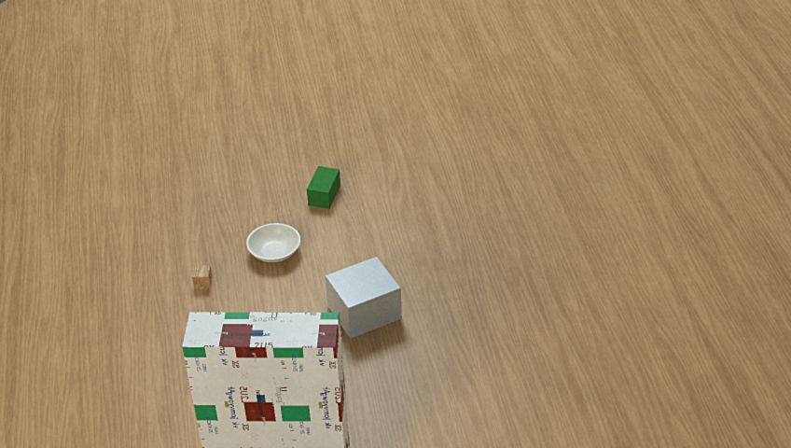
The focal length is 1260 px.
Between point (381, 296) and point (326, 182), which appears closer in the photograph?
point (381, 296)

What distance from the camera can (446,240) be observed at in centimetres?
203.6

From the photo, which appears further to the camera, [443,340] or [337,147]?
[337,147]

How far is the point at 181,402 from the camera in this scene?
179.2cm

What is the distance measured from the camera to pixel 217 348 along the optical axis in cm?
144.8

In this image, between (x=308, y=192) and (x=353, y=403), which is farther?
(x=308, y=192)

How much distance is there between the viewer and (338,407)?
4.952 feet

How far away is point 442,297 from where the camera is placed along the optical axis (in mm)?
1938

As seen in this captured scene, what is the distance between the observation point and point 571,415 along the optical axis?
5.760ft

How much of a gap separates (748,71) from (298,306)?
1.010 meters

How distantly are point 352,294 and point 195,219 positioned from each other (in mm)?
373

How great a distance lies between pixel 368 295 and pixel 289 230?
243mm

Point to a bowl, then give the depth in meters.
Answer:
[273, 242], 2.037 meters

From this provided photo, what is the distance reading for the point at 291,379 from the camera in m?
1.479

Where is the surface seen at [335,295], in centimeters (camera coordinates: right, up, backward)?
(-8.9, -10.6, -187.2)

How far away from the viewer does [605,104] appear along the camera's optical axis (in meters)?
2.303

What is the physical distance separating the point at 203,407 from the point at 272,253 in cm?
53.0

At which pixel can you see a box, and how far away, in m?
(364, 297), 1.850 m

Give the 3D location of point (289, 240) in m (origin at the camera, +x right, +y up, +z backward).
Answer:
(-0.171, -0.026, -2.033)
